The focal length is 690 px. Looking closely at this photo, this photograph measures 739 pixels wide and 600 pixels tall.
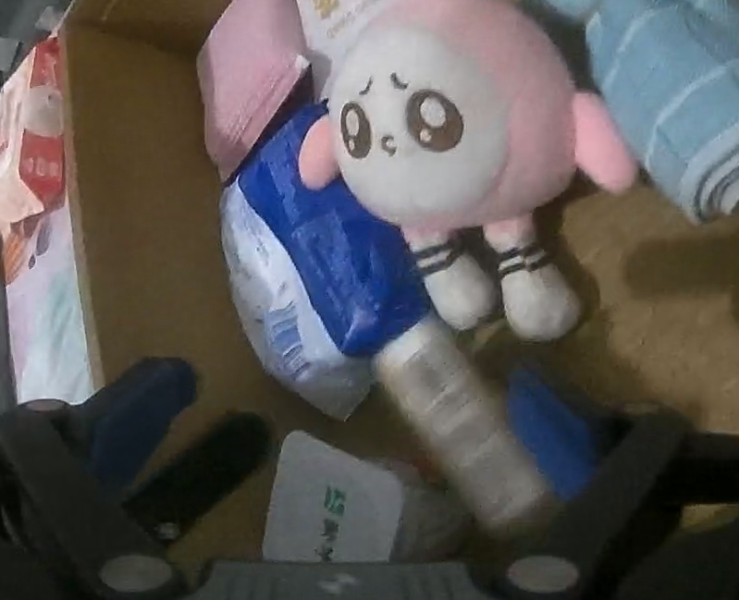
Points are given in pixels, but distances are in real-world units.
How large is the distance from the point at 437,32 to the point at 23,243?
2.028 ft

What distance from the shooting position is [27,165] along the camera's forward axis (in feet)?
2.013

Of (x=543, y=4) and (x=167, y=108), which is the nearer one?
(x=543, y=4)

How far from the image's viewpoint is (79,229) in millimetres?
307

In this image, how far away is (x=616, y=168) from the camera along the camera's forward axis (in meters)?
0.219

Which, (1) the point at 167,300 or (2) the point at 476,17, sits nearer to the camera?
(2) the point at 476,17

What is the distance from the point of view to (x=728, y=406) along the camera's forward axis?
208 millimetres

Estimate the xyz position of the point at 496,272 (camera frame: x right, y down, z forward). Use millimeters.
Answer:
(50, -11, 272)

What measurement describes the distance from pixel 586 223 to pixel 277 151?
14.7 centimetres

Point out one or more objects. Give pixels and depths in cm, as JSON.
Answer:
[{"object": "rolled light-blue towel", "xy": [691, 34], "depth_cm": 18.2}]

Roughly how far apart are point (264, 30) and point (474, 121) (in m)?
0.184

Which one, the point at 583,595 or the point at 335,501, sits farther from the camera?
the point at 335,501

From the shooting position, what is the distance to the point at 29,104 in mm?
625

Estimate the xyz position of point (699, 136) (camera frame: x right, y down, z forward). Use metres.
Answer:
(0.095, -0.044, 0.178)

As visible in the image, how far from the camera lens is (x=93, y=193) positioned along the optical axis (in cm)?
32.2

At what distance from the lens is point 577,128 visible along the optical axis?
222mm

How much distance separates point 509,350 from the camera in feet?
0.889

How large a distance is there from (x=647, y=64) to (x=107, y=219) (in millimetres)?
251
